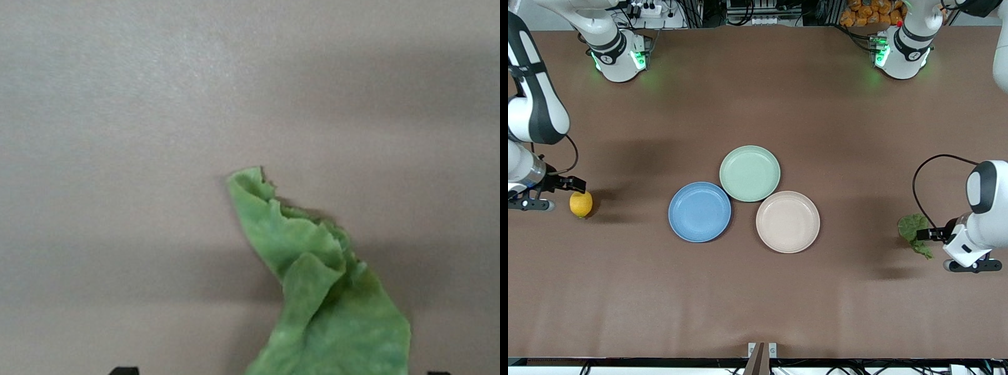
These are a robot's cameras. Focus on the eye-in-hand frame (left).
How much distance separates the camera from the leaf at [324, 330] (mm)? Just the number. 236
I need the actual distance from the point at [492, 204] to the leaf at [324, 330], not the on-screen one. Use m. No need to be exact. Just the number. 0.10
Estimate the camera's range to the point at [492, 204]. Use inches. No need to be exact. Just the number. 9
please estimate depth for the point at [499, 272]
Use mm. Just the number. 226
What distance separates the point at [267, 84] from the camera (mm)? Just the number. 223
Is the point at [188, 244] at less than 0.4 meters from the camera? yes
